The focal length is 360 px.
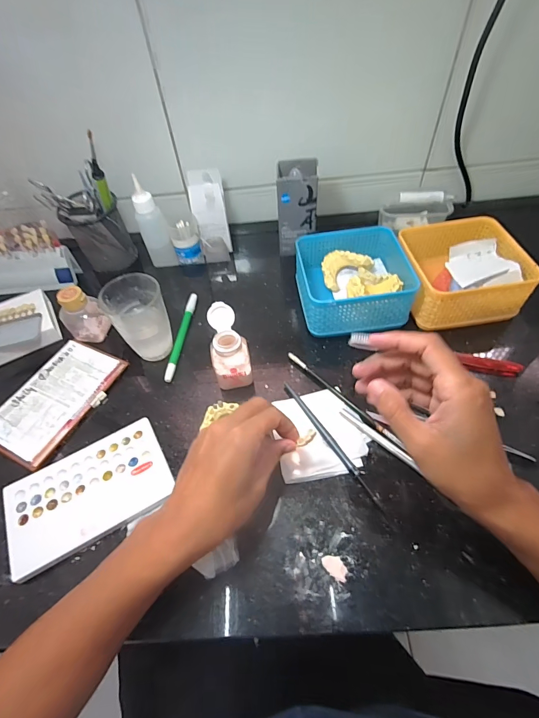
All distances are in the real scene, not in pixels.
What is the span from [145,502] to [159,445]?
6.0cm

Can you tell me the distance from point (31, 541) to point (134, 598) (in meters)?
0.147

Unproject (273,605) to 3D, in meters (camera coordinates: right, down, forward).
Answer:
(0.003, 0.202, 0.291)

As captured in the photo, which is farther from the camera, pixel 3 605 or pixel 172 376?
pixel 172 376

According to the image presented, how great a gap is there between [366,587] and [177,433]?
9.16 inches

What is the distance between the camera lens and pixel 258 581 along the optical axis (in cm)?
30.4

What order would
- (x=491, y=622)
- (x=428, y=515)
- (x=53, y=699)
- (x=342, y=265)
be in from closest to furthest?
(x=53, y=699) < (x=491, y=622) < (x=428, y=515) < (x=342, y=265)

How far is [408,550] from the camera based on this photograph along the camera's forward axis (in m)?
0.311

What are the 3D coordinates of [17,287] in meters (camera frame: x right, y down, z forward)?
(-0.438, -0.123, 0.620)

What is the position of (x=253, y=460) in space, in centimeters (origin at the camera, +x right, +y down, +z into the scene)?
(-1.2, 8.0, 28.2)

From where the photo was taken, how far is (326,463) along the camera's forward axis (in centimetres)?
35.8

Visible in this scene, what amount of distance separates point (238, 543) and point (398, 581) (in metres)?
0.139

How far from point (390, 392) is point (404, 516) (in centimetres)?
13.3

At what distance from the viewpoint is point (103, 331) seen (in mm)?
475

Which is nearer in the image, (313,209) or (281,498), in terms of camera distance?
(281,498)

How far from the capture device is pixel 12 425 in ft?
1.303

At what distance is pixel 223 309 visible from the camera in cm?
39.9

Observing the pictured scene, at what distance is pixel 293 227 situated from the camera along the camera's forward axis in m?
0.529

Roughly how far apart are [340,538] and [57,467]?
29.1 centimetres

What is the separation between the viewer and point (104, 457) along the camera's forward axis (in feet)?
1.210

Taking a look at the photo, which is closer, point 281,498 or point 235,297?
point 281,498

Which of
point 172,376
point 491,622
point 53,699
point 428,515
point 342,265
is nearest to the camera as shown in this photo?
point 53,699

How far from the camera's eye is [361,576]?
0.301 m
